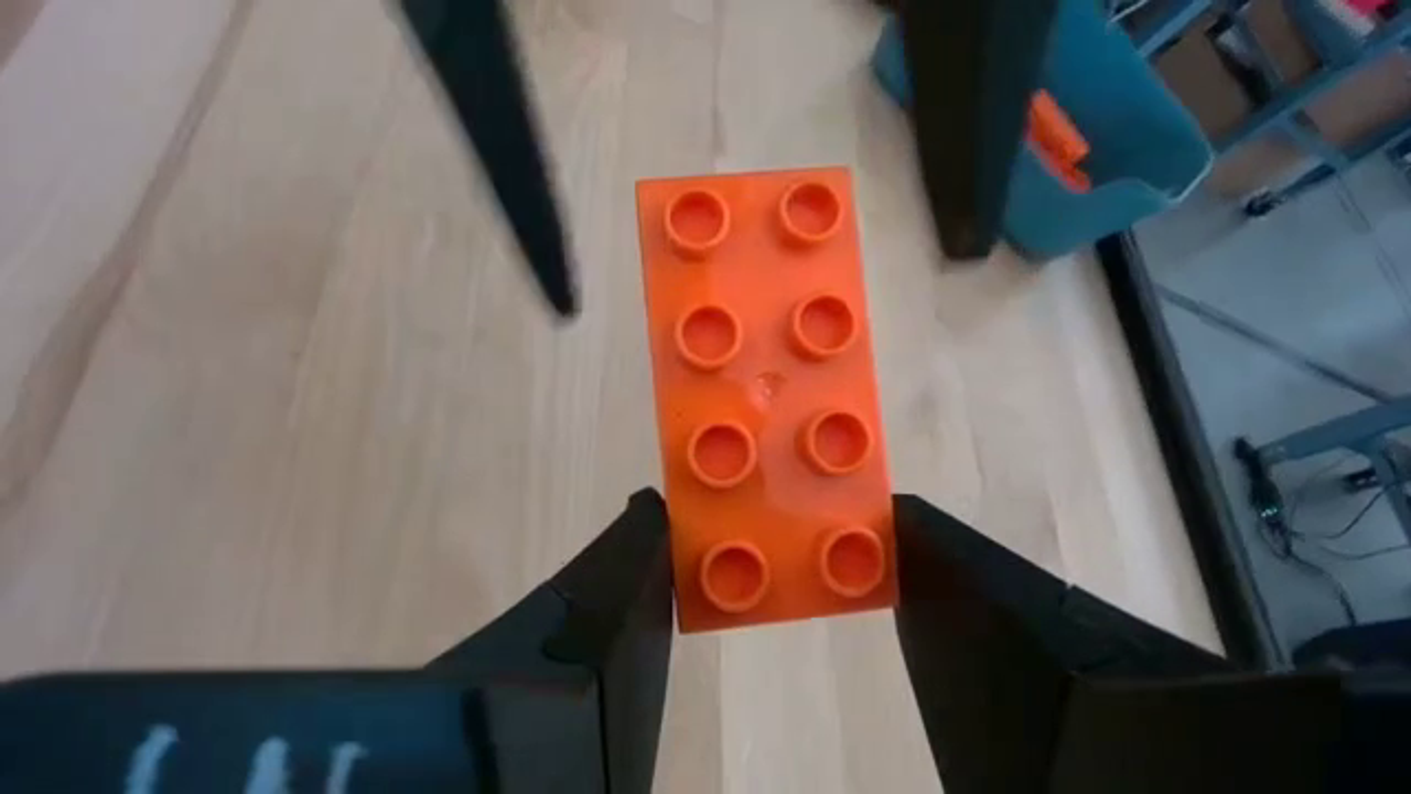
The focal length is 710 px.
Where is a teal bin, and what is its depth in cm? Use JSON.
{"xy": [1149, 162], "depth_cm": 45.6}
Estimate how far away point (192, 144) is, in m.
0.22
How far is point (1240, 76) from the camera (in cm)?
283.3
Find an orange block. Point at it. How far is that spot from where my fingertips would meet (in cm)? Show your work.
Where the fingertips would meet: pixel (777, 523), depth ~ 10.9 cm
Orange block: pixel (752, 261), depth ~ 10.0 cm
Ahead = object depth - fingertip depth = 10.0 - 10.9 = -0.9 cm
Right of the fingertips ~ -0.4 cm
Down from the fingertips ~ -3.8 cm
Straight-line distance = sqrt(ahead**2 + right**2 + down**2) = sqrt((-0.9)**2 + (-0.4)**2 + (-3.8)**2) = 3.9 cm
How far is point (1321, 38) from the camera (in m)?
2.61
